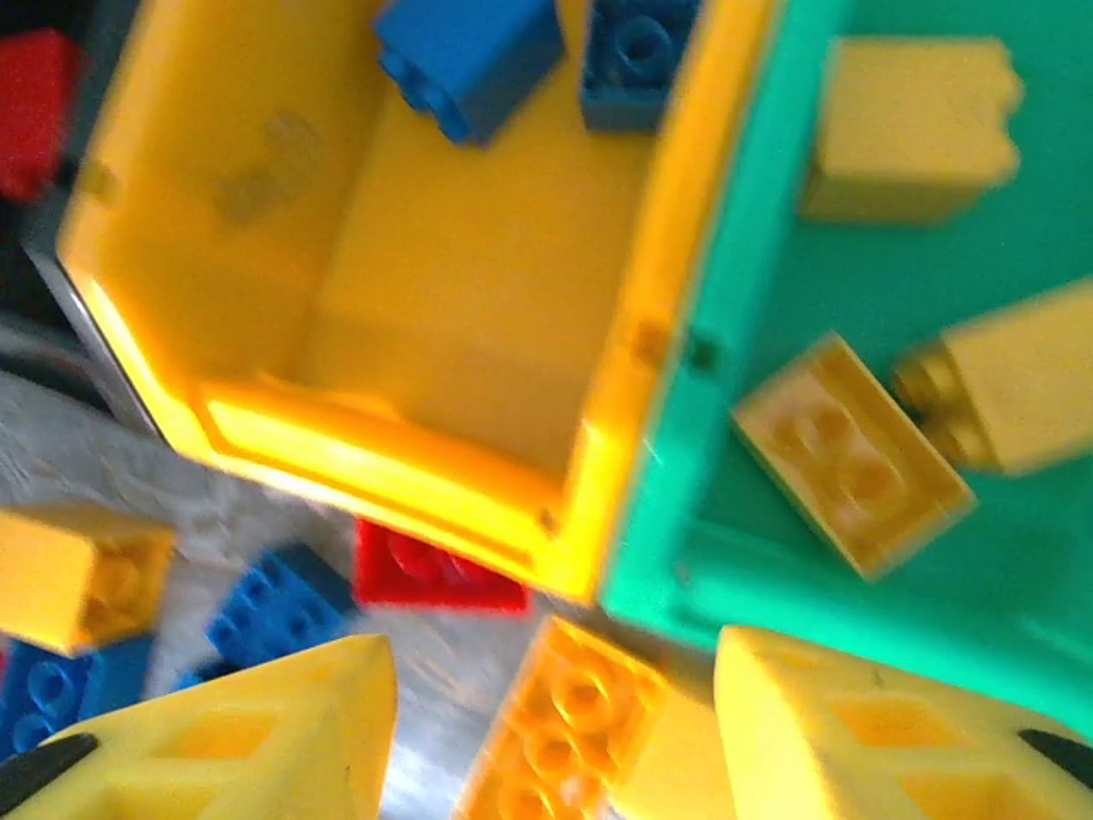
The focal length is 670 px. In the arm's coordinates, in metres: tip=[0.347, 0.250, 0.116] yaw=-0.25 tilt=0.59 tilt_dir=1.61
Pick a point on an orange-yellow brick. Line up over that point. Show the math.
Orange-yellow brick: pixel (572, 726)
Where the gripper would land: (603, 599)
Gap right in the image ~ -0.012 m
Gap up in the image ~ -0.035 m
Image right, in the arm's axes = (cos(yaw), sin(yaw)) = (cos(-0.25), sin(-0.25)) = (0.969, -0.247)
Image up, in the arm's axes = (-sin(yaw), cos(yaw)) = (0.247, 0.969)
Move = gap right * image right + gap up * image up = -0.012 * (0.969, -0.247) + (-0.035) * (0.247, 0.969) = (-0.020, -0.031) m
New position = tip + move = (0.347, 0.250) + (-0.020, -0.031) = (0.327, 0.219) m
Distance to move = sqrt((-0.020)**2 + (-0.031)**2) = 0.037 m
Lined up before moving (within 0.02 m)? 0.037 >= 0.02, so no
